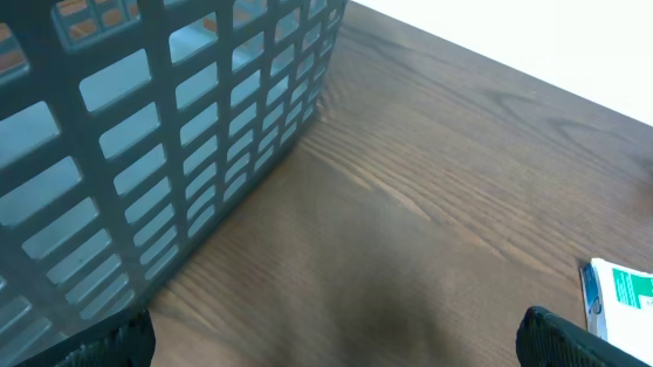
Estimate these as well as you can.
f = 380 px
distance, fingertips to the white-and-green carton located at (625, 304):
0.312 m.
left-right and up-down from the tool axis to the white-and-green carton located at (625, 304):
0.231 m right and 0.138 m down.
